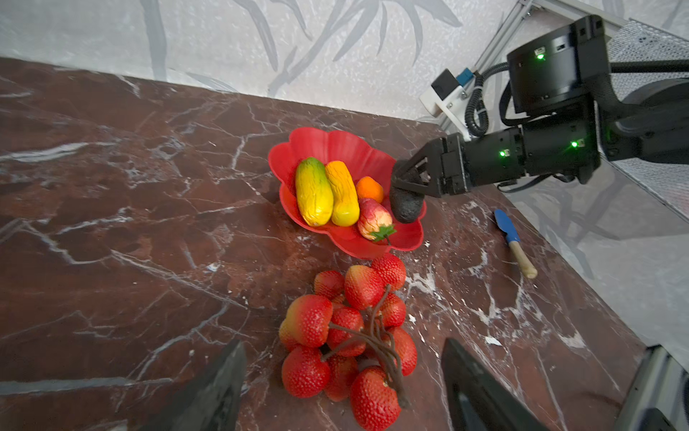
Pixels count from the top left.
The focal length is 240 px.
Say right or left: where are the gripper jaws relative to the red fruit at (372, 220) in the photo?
left
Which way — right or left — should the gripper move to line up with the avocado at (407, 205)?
right
